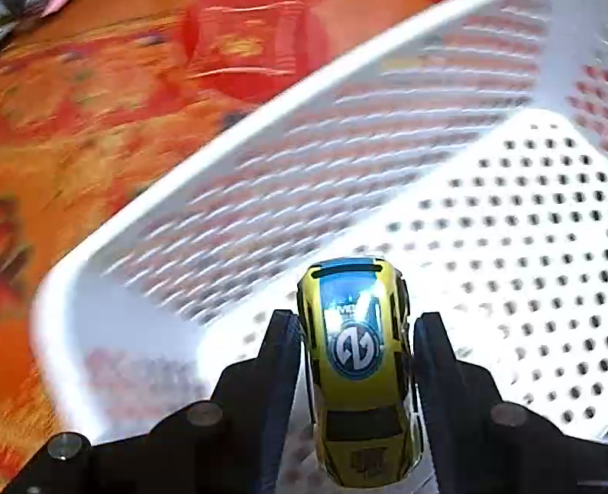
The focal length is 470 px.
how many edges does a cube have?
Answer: a cube has 12 edges.
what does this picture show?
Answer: a gripper is holding a yellow and blue toy car over a white plastic basket with holes in it, with a patterned orange and red surface around it.
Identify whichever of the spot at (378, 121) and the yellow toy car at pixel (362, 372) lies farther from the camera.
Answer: The farther one is the spot at (378, 121).
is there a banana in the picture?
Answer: no, there isn't.
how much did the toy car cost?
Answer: i can't tell the toy car's price from the photo.
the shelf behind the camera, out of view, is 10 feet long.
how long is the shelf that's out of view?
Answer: the shelf is 10 feet long.
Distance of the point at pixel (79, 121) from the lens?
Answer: The camera is 37 centimeters from the point at pixel (79, 121).
